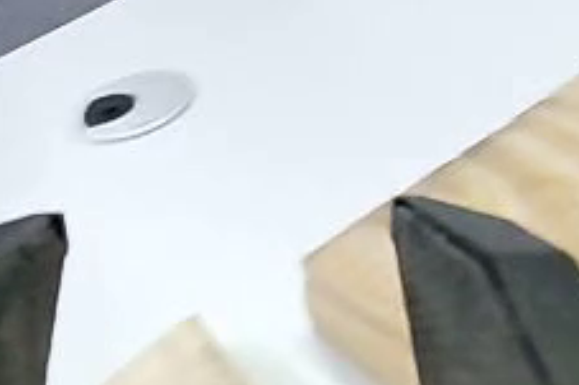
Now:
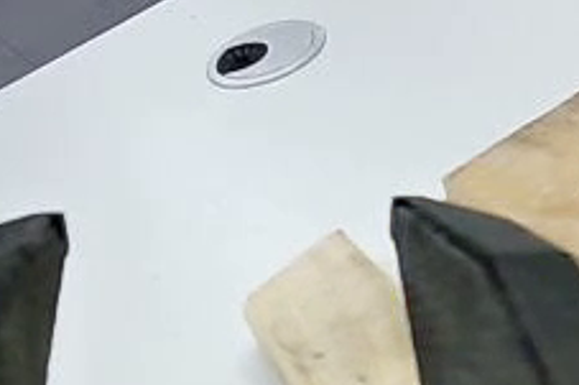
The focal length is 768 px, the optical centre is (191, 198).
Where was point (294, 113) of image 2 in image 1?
[160, 173]
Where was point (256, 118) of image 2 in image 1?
[124, 175]
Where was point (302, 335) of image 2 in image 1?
out of view
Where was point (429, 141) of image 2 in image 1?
[294, 209]
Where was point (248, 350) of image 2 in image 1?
out of view
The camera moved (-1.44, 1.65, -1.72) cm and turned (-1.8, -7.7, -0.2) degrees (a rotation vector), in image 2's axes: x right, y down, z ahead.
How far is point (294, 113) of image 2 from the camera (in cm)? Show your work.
Same point in image 1: (160, 173)
Lens distortion: small
With the camera's turn undone = (160, 173) rotated by (1.8, 7.7, 0.2) degrees = (264, 149)
Shift in y = 149 - 113 = 36 px
Pixels from centre = 149 - 198 = -49 px
Depth = (focal length · move down - pixels from centre · move ahead) / shift = (768 · 1.65 - (-49) · (-1.72)) / 36 = (1267.2 - 84.28) / 36 = 1182.92 / 36 = 32.9 cm
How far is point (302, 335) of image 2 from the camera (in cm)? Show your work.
Same point in image 1: out of view, so can't triangulate
Depth ≈ 20.4 cm
